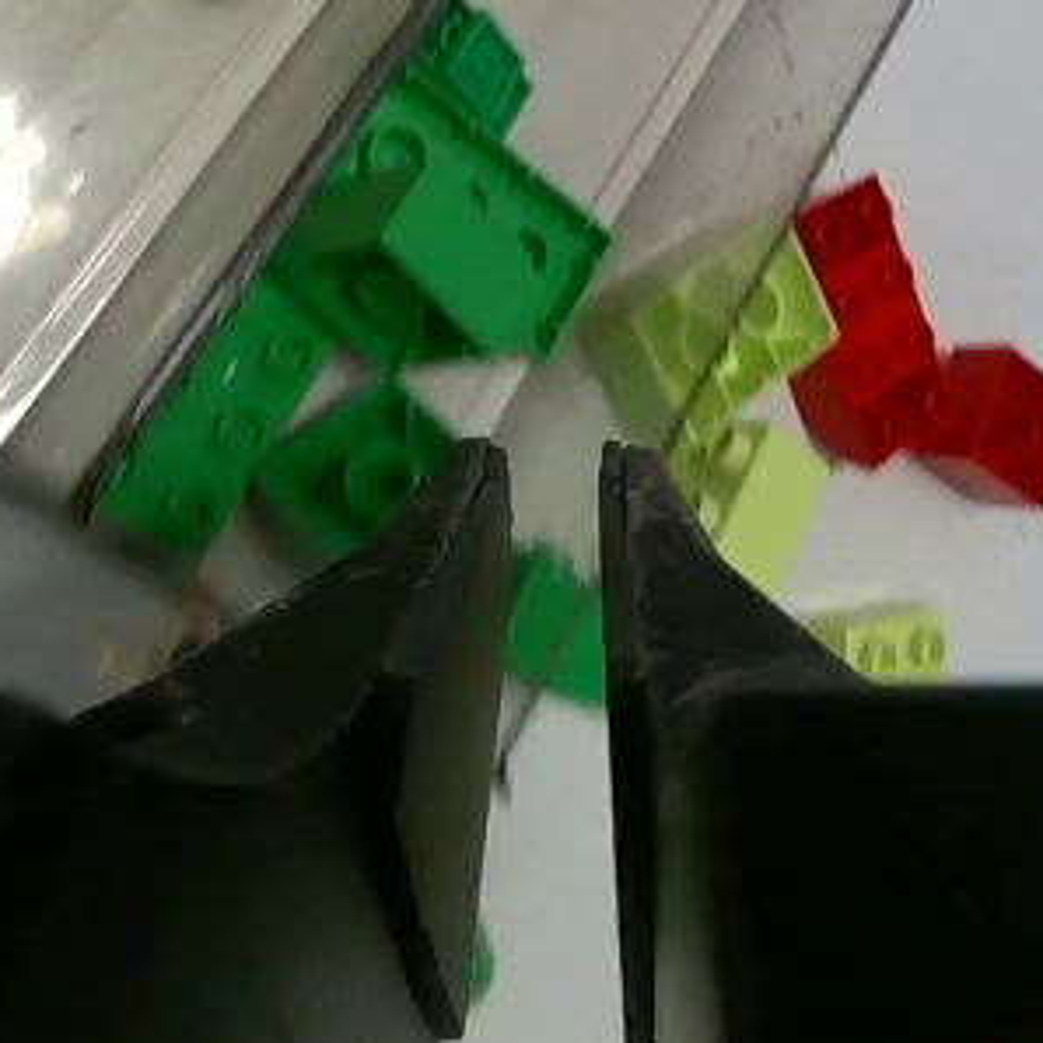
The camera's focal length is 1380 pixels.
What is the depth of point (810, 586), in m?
0.100
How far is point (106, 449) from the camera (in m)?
0.184
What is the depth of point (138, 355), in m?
0.203
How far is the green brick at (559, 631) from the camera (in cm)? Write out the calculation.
True size ≈ 2.4 cm
Endpoints: (552, 690), (568, 558)
Size in pixels = √((568 - 552)² + (690 - 558)²) = 133 px
Distance from the camera = focal length × true size / size in pixels = 1380 × 2.4 / 133 = 24.9 cm
